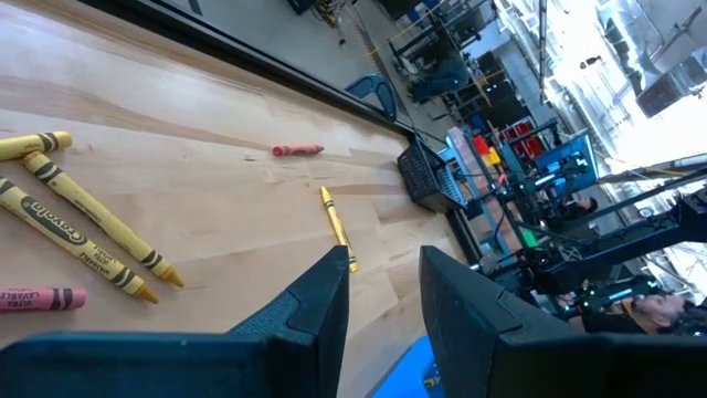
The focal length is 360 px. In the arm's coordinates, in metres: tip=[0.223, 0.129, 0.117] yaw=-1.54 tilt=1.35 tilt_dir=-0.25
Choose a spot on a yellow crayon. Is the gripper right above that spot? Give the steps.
Yellow crayon: at (48, 171)
Going straight down, the gripper lands at: (144, 383)
Gap right in the picture ≈ -0.088 m
Gap up in the picture ≈ 0.064 m
Picture right, in the arm's axes = (cos(yaw), sin(yaw)) = (cos(-1.54), sin(-1.54)) = (0.031, -1.000)
Picture up, in the arm's axes = (-sin(yaw), cos(yaw)) = (1.000, 0.031)
Move = gap right * picture right + gap up * picture up = -0.088 * (0.031, -1.000) + 0.064 * (1.000, 0.031) = (0.061, 0.090) m
Target = tip + move = (0.223, 0.129) + (0.061, 0.090) = (0.284, 0.219) m
Length of the move = sqrt(0.061^2 + 0.090^2) = 0.109 m
Lined up (within 0.02 m)? 0.109 >= 0.02, so no
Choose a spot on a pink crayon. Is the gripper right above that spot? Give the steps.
Pink crayon: at (20, 299)
Going straight down, the gripper lands at: (144, 383)
Gap right in the picture ≈ -0.063 m
Gap up in the picture ≈ 0.008 m
Picture right, in the arm's axes = (cos(yaw), sin(yaw)) = (cos(-1.54), sin(-1.54)) = (0.031, -1.000)
Picture up, in the arm's axes = (-sin(yaw), cos(yaw)) = (1.000, 0.031)
Move = gap right * picture right + gap up * picture up = -0.063 * (0.031, -1.000) + 0.008 * (1.000, 0.031) = (0.006, 0.063) m
Target = tip + move = (0.223, 0.129) + (0.006, 0.063) = (0.229, 0.192) m
Length of the move = sqrt(0.006^2 + 0.063^2) = 0.063 m
Lined up (within 0.02 m)? 0.063 >= 0.02, so no
